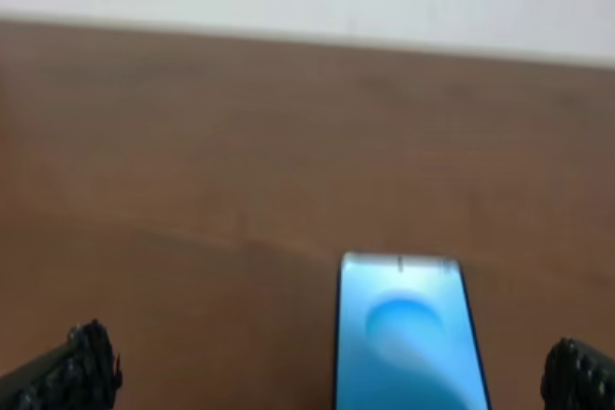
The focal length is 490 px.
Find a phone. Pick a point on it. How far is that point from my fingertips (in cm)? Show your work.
Where the fingertips would meet: pixel (325, 365), depth ≈ 9.5 cm
Phone: pixel (410, 395), depth ≈ 22.8 cm
Forward = object depth - fingertip depth = 22.8 - 9.5 = 13.3 cm
Right of the fingertips ≈ 3.9 cm
Down from the fingertips ≈ 6.2 cm
Total distance = √(forward² + right² + down²) = √(13.3² + 3.9² + 6.2²) = 15.2 cm
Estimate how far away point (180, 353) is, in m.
0.251
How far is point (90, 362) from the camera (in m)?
0.091
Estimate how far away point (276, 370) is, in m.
0.245
